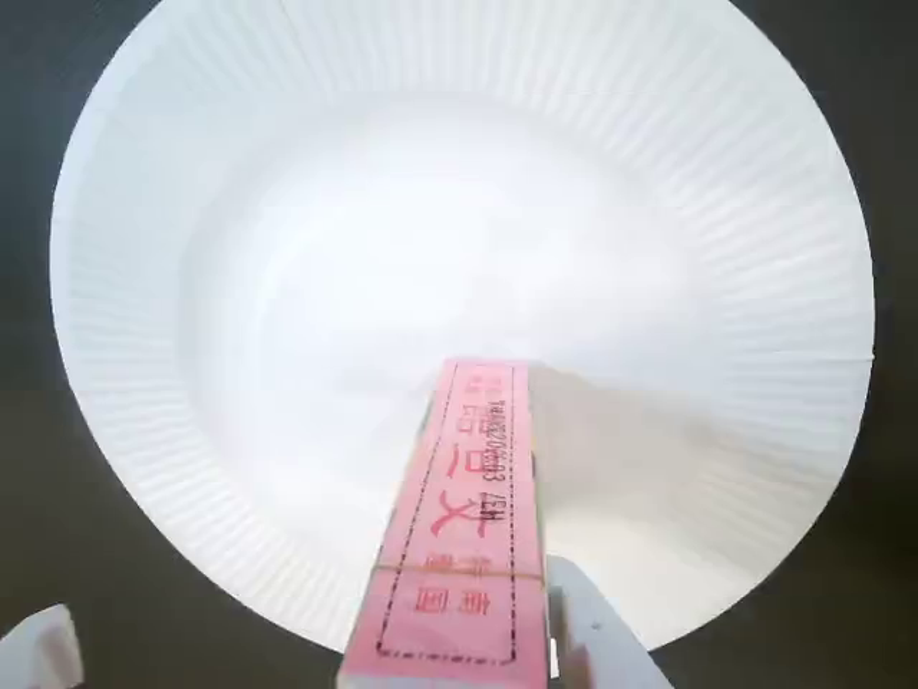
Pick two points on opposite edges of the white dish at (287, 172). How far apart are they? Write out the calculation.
True size ≈ 18.1 cm
Edge pixels: (60, 344), (871, 344)
Apparent size = 871 − 60 = 811 px
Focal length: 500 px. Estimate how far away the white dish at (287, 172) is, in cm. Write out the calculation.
Distance from the camera = focal length × true size ÷ apparent size = 500 × 18.1 ÷ 811 = 11.2 cm
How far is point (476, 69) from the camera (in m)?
0.095
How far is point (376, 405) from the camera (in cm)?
12.5
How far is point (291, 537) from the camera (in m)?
0.139
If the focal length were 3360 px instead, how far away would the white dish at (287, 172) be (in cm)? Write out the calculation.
Distance from the camera = focal length × true size ÷ apparent size = 3360 × 18.1 ÷ 811 = 75.0 cm
